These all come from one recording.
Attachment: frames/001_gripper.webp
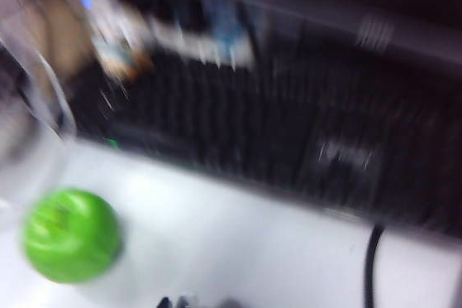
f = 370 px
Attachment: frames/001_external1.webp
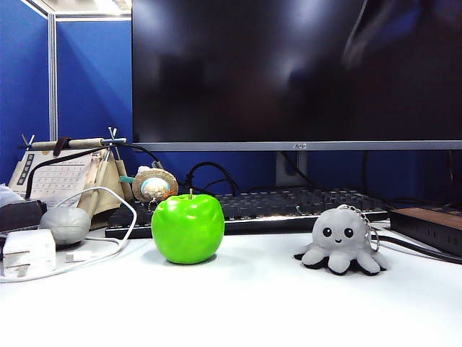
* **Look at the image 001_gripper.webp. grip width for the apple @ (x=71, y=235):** 8.1 cm
